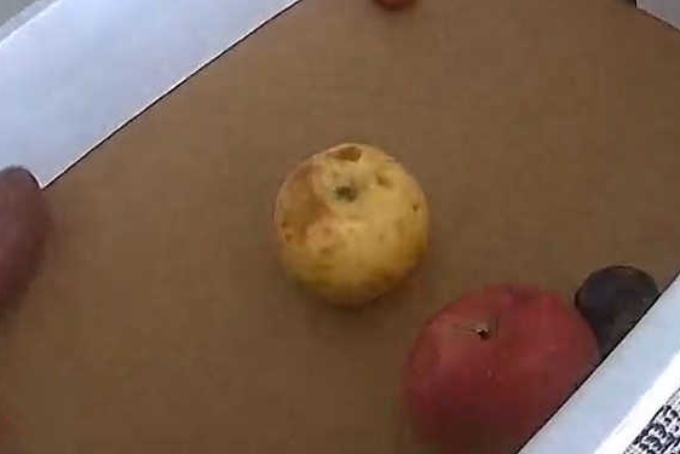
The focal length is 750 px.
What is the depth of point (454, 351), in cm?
24.0
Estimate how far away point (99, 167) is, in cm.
37.4
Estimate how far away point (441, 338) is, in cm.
24.6
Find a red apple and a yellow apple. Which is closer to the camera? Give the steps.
Red apple: at (508, 352), depth ≈ 23.0 cm
Yellow apple: at (353, 216), depth ≈ 27.8 cm
Depths: 23.0 < 27.8
Closer to the camera: red apple
